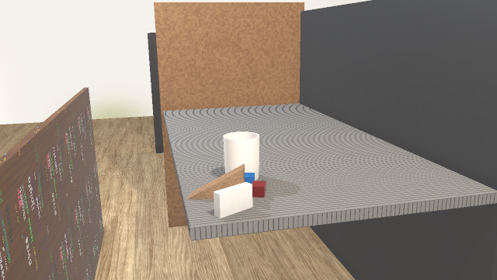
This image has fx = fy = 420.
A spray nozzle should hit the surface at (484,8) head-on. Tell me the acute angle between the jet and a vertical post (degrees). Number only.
90
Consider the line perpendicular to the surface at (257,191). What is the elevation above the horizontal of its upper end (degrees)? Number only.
0
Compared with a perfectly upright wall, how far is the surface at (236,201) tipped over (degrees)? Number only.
0
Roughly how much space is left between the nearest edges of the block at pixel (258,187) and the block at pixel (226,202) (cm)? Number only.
4.4
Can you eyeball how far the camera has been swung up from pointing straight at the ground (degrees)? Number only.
76
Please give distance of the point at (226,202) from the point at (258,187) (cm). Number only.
12.4
